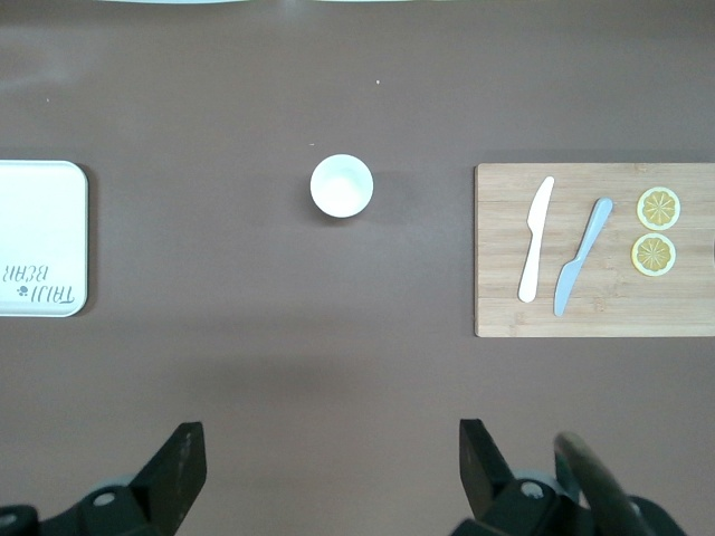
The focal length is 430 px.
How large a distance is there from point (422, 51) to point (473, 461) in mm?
597

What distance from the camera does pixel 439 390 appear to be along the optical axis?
605mm

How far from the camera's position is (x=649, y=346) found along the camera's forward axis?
599 mm

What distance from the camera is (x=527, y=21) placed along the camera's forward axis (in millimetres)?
597

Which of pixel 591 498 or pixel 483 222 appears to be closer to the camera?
pixel 591 498

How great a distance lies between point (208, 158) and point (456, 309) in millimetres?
409

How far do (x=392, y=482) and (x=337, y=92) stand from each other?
556 mm

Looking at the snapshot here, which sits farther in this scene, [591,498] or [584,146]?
[584,146]

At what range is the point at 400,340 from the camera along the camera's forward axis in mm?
606

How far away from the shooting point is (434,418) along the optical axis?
1.988 feet

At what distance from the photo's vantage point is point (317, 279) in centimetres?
60.8

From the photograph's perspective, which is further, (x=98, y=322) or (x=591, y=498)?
(x=98, y=322)

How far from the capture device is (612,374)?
601mm

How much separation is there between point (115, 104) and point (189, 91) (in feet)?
0.35

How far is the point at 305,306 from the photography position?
60.8 centimetres

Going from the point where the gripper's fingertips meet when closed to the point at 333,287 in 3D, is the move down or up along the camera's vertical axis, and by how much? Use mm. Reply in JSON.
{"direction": "up", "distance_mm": 35}

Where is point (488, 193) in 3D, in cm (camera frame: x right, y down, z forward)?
(17.5, -10.4, 58.7)

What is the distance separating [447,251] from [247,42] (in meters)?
0.41

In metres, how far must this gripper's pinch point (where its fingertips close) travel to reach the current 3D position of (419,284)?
0.45

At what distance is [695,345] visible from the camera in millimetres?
598

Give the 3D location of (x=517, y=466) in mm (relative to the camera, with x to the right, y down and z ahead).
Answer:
(222, 277, 604)

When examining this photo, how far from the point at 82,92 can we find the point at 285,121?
0.29 meters

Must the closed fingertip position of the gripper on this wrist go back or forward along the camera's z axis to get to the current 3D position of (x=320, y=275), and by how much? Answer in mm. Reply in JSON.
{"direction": "forward", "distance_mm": 444}

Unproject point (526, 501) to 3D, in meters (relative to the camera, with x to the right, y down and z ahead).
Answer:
(0.039, 0.055, 0.101)

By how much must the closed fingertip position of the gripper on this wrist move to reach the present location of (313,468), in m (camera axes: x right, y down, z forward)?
(-0.056, 0.222, 0.446)
